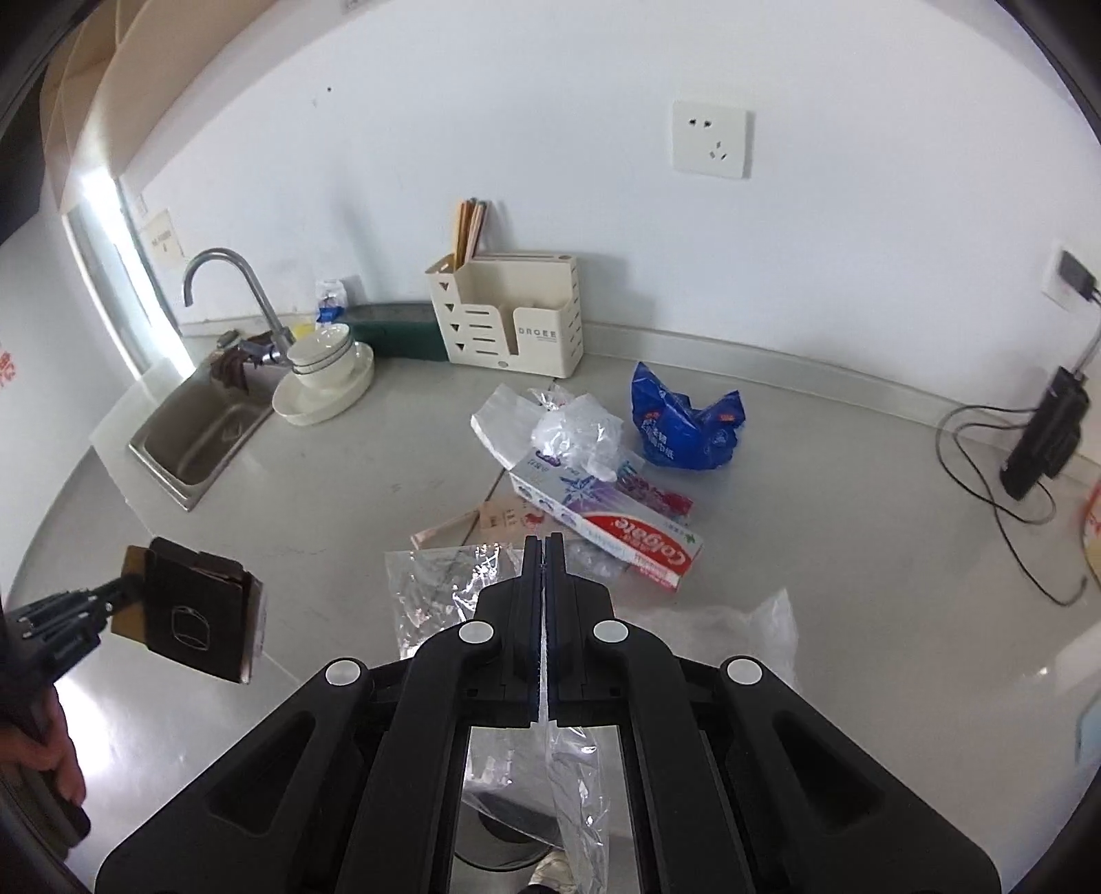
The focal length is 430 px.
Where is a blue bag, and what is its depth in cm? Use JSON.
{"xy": [682, 436], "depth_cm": 40.3}
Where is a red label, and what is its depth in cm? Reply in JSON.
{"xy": [644, 538], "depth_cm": 36.8}
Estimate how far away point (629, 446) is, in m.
0.51
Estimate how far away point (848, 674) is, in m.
0.28
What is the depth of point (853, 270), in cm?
39.6
